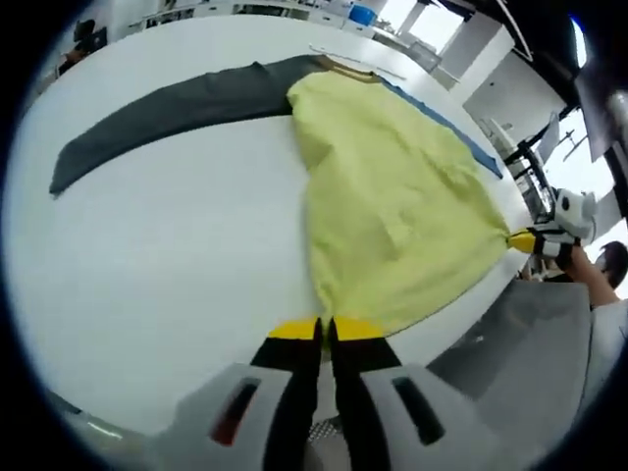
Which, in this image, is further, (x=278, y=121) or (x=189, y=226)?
(x=278, y=121)

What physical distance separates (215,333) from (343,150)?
0.180 m

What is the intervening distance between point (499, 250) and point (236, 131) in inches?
14.72

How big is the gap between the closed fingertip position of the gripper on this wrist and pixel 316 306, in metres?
0.007

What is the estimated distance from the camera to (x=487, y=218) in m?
0.238

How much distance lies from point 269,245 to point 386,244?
0.088 meters

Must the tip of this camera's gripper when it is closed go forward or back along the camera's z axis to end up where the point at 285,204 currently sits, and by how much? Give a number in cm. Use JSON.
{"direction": "forward", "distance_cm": 3.1}

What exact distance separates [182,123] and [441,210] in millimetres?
299

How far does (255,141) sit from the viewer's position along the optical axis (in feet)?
0.564

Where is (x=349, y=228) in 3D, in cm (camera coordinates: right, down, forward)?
(1.9, -0.1, 14.6)

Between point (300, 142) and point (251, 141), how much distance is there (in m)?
0.047

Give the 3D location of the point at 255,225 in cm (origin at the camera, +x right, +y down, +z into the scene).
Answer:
(-4.8, -0.3, 14.1)

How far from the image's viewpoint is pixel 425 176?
22.8cm

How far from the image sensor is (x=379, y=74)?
1.276ft

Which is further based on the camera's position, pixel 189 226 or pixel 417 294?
pixel 417 294

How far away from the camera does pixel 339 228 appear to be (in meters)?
0.146

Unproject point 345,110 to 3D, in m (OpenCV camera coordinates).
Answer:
(0.029, -0.149, 0.228)

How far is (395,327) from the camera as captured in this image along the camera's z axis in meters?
0.137

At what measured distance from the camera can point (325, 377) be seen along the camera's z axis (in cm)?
11.2

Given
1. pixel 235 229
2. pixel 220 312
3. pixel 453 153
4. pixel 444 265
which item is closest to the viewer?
pixel 220 312

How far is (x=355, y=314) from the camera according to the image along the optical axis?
5.12 inches

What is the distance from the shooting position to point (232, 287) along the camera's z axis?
0.118 meters

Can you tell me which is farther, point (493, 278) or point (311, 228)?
point (493, 278)

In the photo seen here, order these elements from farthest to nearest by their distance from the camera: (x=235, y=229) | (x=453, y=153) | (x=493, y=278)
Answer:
(x=453, y=153)
(x=493, y=278)
(x=235, y=229)

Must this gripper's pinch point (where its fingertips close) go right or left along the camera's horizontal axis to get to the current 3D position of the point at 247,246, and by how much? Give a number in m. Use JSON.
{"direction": "left", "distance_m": 0.048}

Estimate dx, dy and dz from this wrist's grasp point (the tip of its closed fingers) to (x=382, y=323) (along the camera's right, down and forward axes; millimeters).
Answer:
(45, 17, 9)

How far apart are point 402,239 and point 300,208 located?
0.295 feet
